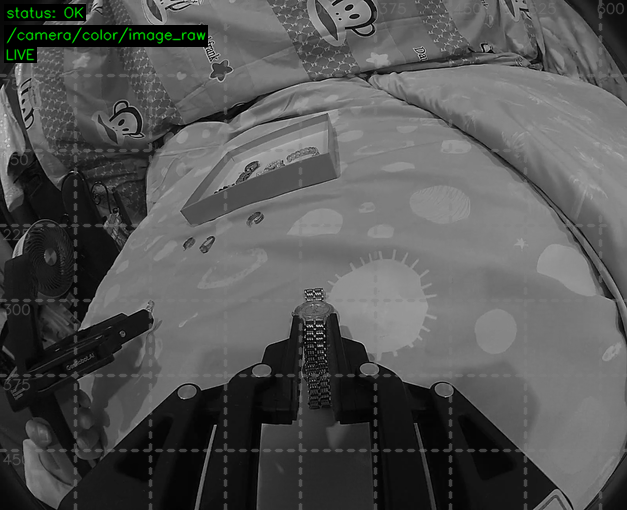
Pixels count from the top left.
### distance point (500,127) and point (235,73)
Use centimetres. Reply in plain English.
It comes to 65.8cm.

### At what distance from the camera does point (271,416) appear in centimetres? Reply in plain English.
About 6.5cm from the camera.

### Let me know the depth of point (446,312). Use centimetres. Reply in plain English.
11.4cm from the camera.

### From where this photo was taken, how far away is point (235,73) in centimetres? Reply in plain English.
That's 49.8cm.

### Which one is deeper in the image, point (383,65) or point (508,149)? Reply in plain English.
Point (383,65) is farther.

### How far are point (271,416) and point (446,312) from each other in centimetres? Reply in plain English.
Roughly 9.9cm in a straight line.

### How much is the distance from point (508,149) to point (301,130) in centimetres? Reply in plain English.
Around 33.6cm, point to point.

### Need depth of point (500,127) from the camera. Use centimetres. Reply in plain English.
Close to 16.4cm.

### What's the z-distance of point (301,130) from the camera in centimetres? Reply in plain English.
38.6cm or so.

